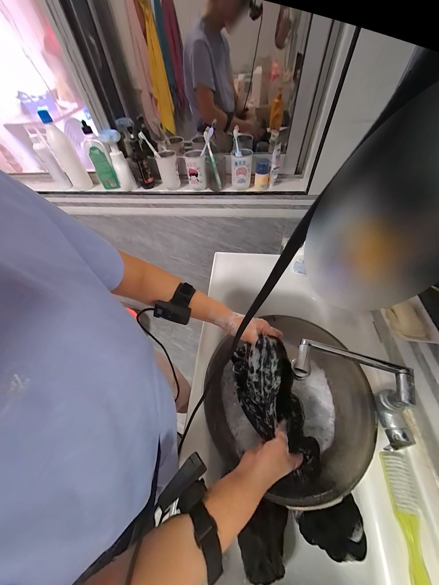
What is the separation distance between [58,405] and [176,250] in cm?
92.4

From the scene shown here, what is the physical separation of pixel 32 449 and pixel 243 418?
1.504 ft

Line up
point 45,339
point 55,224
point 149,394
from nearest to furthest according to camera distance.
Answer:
point 45,339 < point 55,224 < point 149,394

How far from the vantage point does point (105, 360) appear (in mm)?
235

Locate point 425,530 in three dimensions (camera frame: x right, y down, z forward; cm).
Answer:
(38.8, 44.9, 36.8)

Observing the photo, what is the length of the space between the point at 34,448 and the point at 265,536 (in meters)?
0.463

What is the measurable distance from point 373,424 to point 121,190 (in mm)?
1093

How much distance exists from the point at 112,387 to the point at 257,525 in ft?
1.354

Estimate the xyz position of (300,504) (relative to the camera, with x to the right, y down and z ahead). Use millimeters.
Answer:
(142, 375, 344)

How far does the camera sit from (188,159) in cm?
68.8

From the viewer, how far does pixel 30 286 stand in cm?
17.3

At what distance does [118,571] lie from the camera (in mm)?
218

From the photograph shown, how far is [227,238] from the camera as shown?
0.950 meters

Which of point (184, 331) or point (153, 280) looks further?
point (184, 331)

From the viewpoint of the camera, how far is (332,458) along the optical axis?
0.409 metres

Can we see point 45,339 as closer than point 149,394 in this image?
Yes

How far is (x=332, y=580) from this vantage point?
379 millimetres

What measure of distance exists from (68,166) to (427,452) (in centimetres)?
135.4

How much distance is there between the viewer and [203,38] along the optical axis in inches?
40.80

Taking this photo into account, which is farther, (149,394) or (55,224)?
(149,394)

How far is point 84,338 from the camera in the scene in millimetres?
215

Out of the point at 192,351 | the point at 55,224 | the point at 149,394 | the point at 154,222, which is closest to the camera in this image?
the point at 55,224

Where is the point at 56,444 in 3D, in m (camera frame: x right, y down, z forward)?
(-0.143, 0.134, 0.172)
